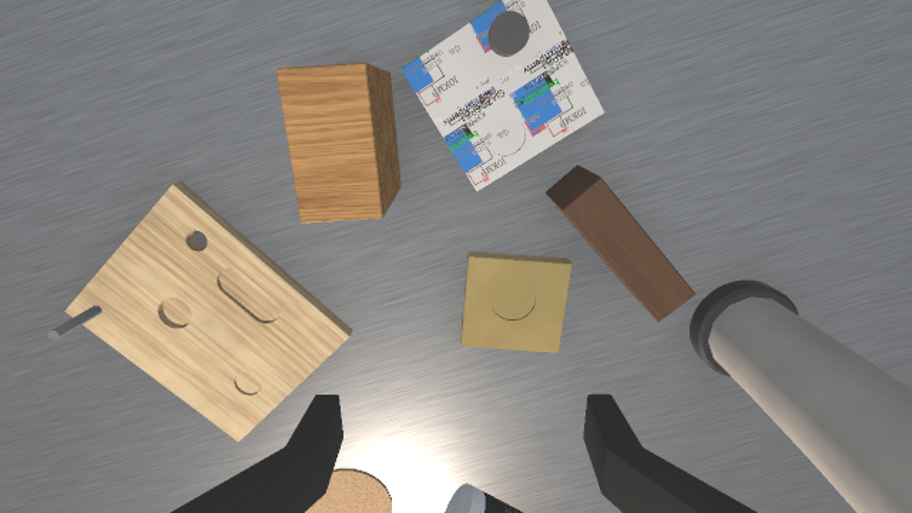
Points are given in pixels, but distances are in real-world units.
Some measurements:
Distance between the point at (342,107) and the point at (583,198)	17.5 cm
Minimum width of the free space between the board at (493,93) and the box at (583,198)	2.6 cm
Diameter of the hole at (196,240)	1.8 cm
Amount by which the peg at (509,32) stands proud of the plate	2.5 cm
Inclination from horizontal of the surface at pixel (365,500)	0°
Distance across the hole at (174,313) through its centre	3.0 cm
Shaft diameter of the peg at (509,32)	2.8 cm
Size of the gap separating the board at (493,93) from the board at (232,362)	17.1 cm
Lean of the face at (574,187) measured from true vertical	0°
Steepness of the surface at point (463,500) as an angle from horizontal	90°
